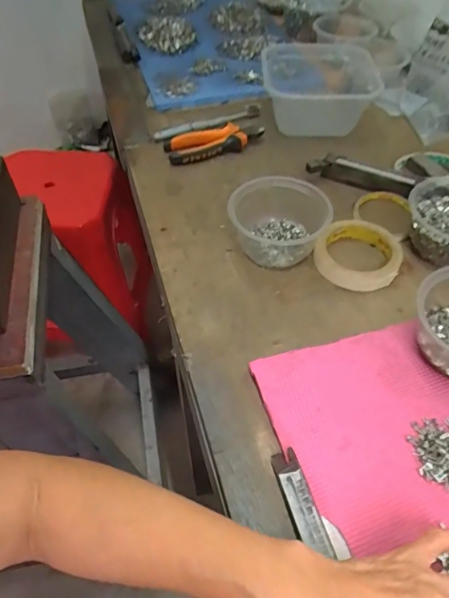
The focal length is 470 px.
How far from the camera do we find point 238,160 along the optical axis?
67.8cm

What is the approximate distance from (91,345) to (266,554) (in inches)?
31.06

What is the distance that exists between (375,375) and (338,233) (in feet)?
0.626

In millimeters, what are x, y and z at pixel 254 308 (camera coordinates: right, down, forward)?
(32, 10, 507)

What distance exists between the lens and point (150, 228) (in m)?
0.579

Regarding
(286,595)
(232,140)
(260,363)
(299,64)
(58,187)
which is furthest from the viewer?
(58,187)

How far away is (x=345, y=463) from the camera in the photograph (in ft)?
1.303

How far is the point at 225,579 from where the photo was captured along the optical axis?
281 millimetres

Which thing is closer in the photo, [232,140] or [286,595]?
[286,595]

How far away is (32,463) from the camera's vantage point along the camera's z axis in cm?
33.8

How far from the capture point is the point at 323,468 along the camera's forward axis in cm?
39.4

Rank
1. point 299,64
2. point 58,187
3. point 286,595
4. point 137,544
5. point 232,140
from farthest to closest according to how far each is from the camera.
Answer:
point 58,187, point 299,64, point 232,140, point 137,544, point 286,595

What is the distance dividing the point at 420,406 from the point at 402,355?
0.171 feet

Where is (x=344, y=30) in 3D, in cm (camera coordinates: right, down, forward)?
(22.7, -50.7, 88.9)

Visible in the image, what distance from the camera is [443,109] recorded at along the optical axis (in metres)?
0.720

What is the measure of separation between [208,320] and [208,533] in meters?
0.232

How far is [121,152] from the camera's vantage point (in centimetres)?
70.5

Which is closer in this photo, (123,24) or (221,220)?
(221,220)

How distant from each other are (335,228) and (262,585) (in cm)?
39.5

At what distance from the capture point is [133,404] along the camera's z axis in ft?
3.891

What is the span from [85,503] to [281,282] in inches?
12.12

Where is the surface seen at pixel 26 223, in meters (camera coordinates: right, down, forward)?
(-0.262, -0.100, 0.620)

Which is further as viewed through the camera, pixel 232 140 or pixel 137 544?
pixel 232 140
